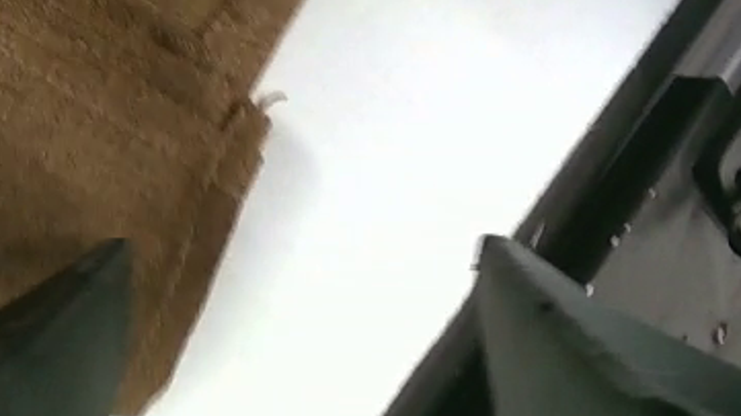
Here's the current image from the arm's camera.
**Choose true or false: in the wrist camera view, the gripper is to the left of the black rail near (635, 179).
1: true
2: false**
1: true

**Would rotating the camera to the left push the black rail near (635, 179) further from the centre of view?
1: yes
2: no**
1: yes

